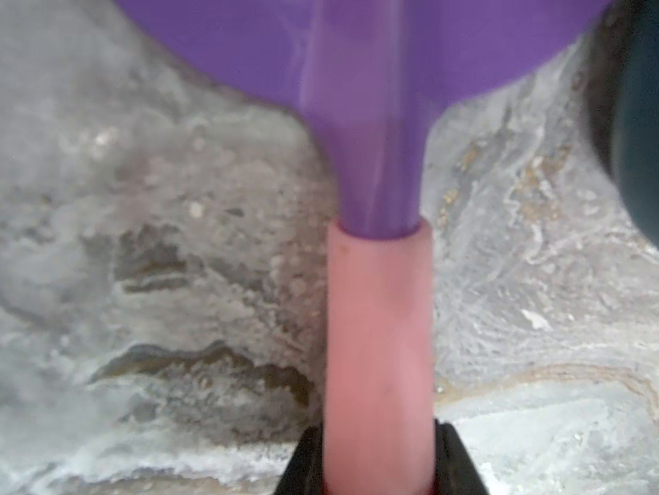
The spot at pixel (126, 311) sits 0.070 m from the camera.
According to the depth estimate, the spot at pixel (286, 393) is 0.090 m from the camera.
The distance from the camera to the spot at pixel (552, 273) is 0.086 m.
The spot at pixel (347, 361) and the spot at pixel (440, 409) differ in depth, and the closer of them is the spot at pixel (347, 361).
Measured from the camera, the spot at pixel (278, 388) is 0.088 m away.
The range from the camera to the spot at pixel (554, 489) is 0.162 m.
